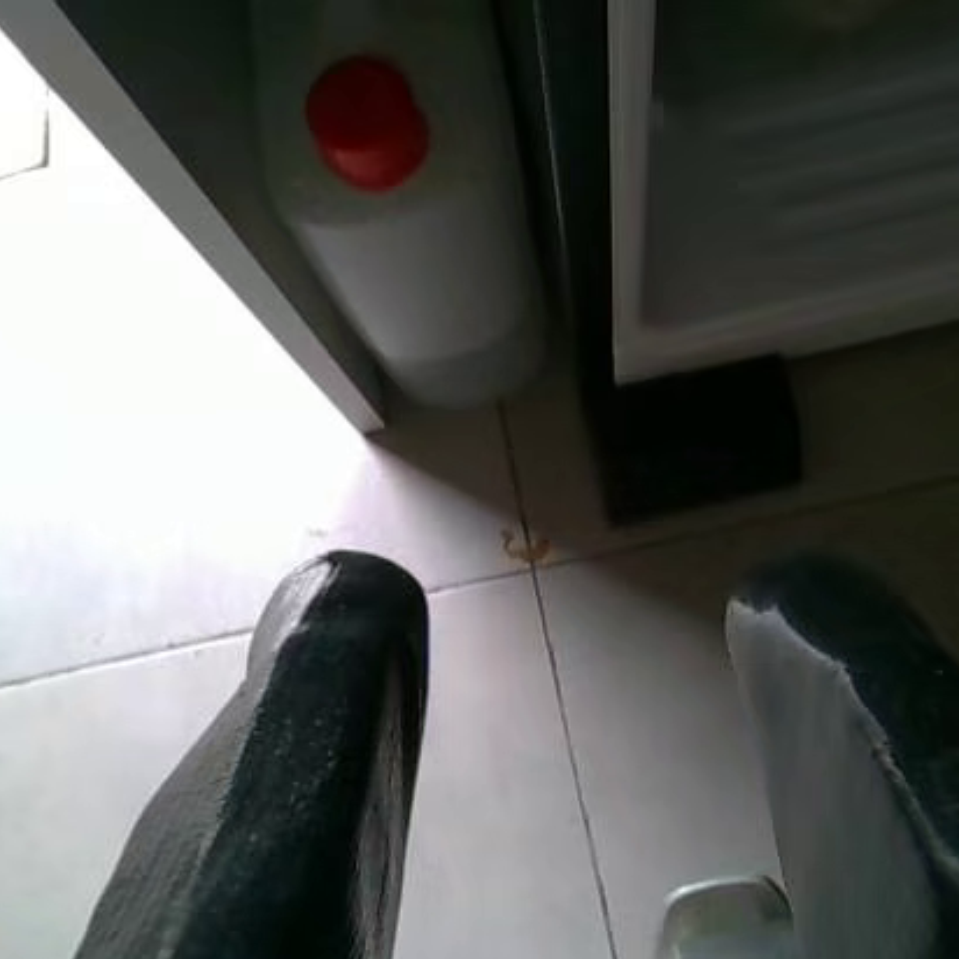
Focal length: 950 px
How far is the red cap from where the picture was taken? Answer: 35 cm
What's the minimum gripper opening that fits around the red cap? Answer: 4 cm
